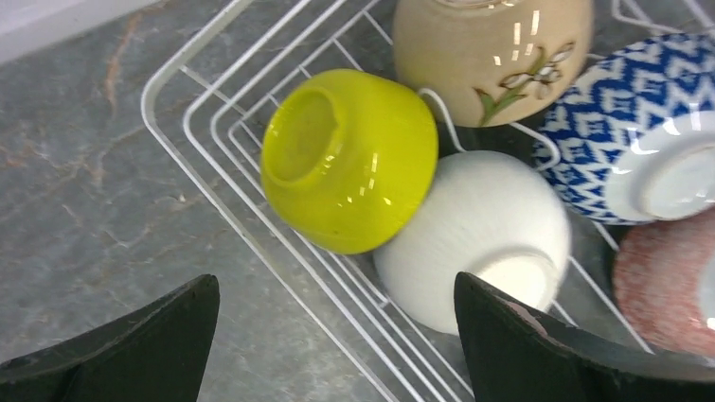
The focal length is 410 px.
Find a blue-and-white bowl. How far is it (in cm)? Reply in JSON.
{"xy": [633, 132], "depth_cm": 20.6}
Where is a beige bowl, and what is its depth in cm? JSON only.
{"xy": [491, 52], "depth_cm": 20.5}
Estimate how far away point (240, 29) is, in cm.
31.8
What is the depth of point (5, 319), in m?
0.351
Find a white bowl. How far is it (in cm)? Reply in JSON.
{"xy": [481, 236], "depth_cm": 20.6}
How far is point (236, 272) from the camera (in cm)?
33.5
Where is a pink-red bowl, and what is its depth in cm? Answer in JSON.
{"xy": [670, 293], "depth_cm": 25.7}
